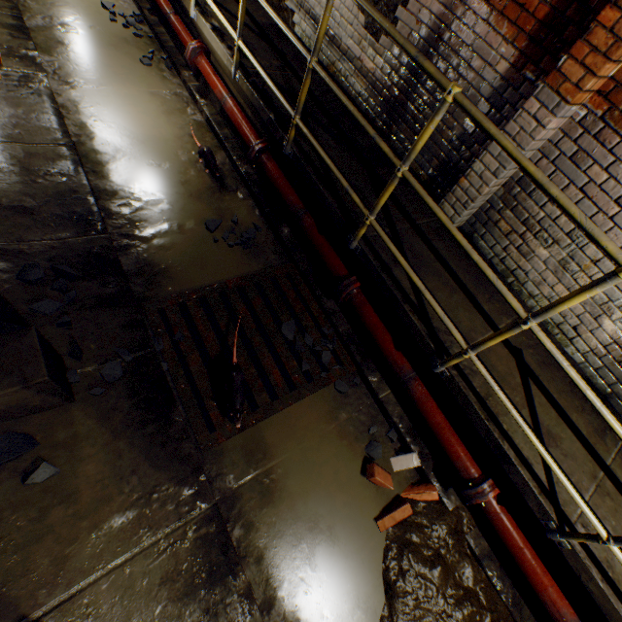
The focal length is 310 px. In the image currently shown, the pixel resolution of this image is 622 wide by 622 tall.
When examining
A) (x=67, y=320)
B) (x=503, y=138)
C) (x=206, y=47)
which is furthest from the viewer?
(x=206, y=47)

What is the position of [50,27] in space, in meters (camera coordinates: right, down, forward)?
(-3.59, -3.90, 4.28)

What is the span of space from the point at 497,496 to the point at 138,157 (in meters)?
4.94

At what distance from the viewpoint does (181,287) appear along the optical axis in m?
3.04

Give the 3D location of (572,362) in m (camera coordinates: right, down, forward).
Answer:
(2.41, 0.48, 2.87)

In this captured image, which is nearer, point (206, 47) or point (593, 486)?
point (593, 486)

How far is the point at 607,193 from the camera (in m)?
2.35

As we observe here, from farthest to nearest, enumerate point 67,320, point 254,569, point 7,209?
point 7,209 → point 67,320 → point 254,569

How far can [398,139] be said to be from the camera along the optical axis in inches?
144

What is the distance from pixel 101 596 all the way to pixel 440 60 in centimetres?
487

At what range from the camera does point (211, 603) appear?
75.8 inches

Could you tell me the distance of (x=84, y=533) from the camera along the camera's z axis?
184 centimetres

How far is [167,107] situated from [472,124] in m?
3.89

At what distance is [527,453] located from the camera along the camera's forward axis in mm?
2205

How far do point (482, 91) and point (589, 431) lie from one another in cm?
304

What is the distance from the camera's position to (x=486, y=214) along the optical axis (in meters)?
3.11

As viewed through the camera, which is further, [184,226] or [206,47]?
[206,47]

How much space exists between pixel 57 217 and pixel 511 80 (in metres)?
4.13

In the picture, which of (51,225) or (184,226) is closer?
(51,225)

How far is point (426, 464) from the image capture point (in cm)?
284

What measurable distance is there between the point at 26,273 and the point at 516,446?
3.87 meters

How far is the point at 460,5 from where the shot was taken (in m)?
2.74

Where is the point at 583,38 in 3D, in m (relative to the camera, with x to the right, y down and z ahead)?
(1.79, -1.79, 2.04)
